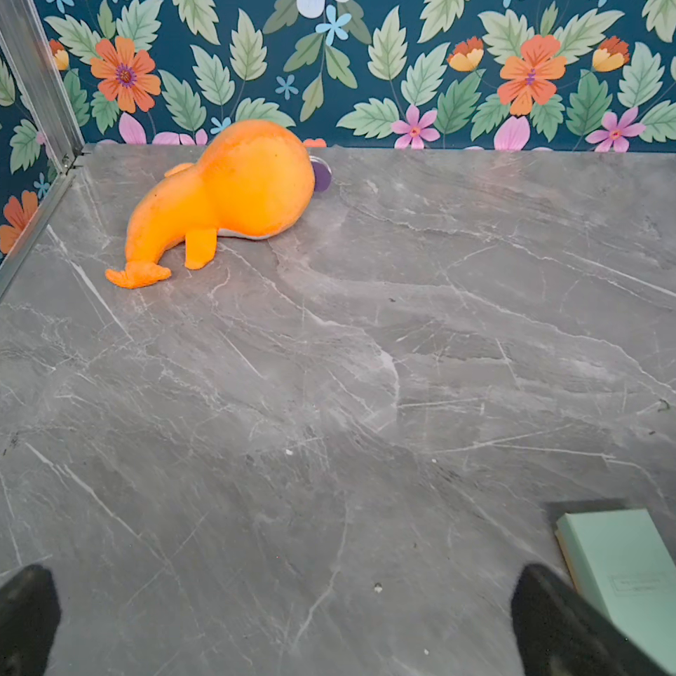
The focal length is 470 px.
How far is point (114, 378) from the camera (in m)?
0.401
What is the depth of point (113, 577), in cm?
30.7
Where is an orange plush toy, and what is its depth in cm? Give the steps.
Location: (242, 193)
Edges: (114, 283), (302, 144)
Apparent size = sqrt((302 - 114)^2 + (283 - 144)^2) = 234 px
Physical size ≈ 22.0 cm
Distance from the camera = focal length * physical size / apparent size = 470 * 22.0 / 234 = 44.2 cm
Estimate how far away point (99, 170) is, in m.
0.598
